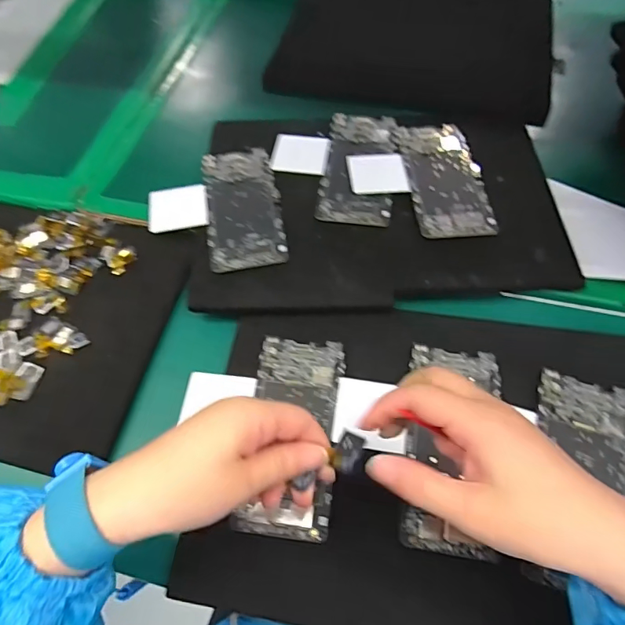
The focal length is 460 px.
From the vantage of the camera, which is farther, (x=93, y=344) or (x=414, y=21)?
(x=414, y=21)

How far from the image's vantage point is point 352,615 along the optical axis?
0.409m

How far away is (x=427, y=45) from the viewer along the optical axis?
0.586 m

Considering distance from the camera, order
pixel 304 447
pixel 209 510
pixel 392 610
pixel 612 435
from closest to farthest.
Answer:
1. pixel 209 510
2. pixel 304 447
3. pixel 612 435
4. pixel 392 610

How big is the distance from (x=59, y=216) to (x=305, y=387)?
0.330 meters

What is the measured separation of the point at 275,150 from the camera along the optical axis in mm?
498

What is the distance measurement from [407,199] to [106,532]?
37.5 centimetres

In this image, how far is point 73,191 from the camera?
48.7cm

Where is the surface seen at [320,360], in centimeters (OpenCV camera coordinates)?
(0.7, 4.1, 39.3)

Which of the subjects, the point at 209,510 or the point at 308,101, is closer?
the point at 209,510

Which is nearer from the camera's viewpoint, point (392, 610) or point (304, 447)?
point (304, 447)

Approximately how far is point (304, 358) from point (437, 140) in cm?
28.3

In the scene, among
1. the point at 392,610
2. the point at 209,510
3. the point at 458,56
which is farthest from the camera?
the point at 458,56

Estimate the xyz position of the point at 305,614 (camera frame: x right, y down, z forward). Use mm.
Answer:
(-6, 274, 413)

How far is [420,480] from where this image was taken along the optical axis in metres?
0.230

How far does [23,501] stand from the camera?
242mm

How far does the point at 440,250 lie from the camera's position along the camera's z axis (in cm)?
42.4

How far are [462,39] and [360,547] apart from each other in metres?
0.601

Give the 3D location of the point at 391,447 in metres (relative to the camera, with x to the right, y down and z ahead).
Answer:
(0.062, 0.105, 0.356)

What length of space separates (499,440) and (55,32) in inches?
29.76

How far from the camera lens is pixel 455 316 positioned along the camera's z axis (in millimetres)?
399

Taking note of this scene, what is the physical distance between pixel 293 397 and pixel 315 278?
0.111 m

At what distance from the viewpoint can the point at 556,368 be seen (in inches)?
14.83
